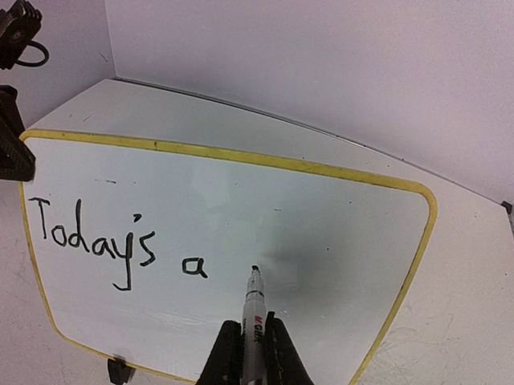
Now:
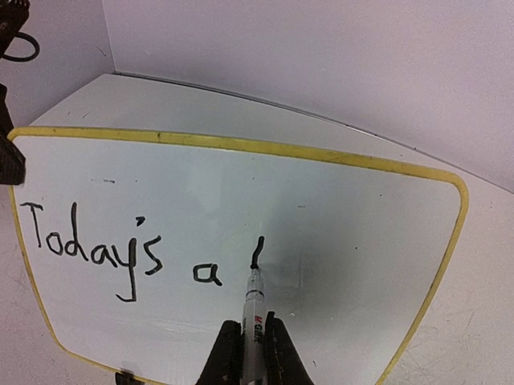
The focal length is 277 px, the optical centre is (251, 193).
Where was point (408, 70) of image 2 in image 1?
[398, 84]
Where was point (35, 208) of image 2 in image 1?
[43, 203]
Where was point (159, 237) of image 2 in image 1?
[153, 232]
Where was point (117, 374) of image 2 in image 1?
[110, 360]
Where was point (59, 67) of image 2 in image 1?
[62, 70]
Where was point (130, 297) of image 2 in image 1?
[125, 286]
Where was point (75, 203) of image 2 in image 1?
[79, 200]
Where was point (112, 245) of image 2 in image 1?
[112, 239]
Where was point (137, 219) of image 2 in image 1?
[135, 216]
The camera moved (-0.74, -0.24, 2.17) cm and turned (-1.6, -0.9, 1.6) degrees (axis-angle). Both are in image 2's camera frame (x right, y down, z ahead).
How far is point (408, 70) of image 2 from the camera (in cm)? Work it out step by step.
In image 1: (398, 84)
Lens distortion: too large to triangulate
Depth by eye ≈ 41.2 cm
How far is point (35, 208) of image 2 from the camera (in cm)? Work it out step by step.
In image 1: (43, 203)
Lens distortion: too large to triangulate
Depth by eye ≈ 14.7 cm
